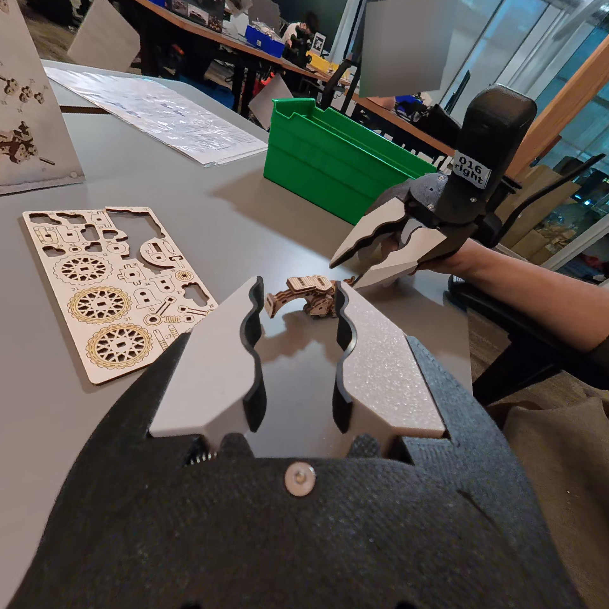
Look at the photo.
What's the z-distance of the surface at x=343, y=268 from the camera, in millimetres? It's about 326 millimetres away.
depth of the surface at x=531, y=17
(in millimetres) The surface at x=531, y=17 sits about 4012 millimetres away.
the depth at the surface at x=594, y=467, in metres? 0.195 metres, roughly.
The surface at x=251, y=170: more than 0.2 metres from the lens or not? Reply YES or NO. YES
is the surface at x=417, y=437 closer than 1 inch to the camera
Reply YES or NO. NO
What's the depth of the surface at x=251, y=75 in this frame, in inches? Roughly 99.5 inches from the viewpoint.
